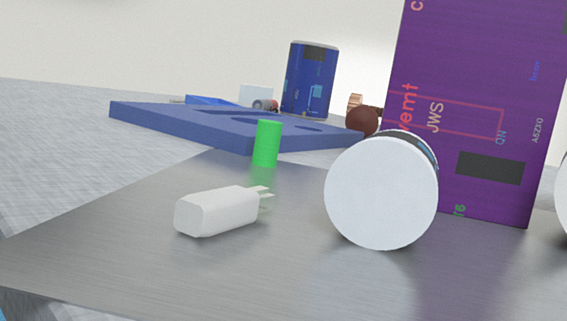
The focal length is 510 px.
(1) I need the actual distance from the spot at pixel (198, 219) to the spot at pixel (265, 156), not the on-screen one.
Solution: 15.5 centimetres
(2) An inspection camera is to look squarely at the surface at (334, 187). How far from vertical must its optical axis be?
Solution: 90°
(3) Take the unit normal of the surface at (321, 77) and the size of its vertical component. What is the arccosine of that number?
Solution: 90°
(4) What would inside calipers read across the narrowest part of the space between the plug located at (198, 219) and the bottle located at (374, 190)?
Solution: 2.4 centimetres
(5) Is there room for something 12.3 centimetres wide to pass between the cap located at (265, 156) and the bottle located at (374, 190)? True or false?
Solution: False
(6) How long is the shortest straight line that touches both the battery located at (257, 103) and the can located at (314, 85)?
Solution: 0.6 centimetres
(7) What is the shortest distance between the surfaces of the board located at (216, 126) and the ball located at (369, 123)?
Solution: 4.7 centimetres
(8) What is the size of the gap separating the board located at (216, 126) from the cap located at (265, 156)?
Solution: 1.5 centimetres
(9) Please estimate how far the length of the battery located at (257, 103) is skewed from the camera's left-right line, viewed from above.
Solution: 71°
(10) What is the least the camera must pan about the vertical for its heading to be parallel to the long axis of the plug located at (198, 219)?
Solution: 28°
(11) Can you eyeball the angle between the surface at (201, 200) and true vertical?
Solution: 83°
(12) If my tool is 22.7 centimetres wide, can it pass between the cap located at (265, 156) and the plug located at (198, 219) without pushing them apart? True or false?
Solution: False
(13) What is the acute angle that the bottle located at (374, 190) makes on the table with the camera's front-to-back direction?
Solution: 16°
